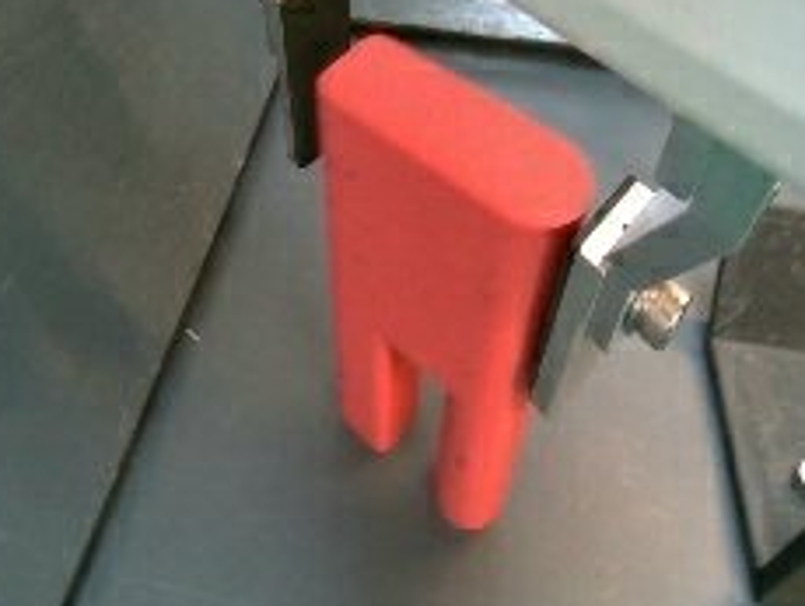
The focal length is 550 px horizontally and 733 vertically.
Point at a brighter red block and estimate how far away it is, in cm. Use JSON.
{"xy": [453, 215], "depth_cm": 11.4}
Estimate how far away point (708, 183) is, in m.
0.088
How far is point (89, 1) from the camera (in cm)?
21.1
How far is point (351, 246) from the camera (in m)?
0.145
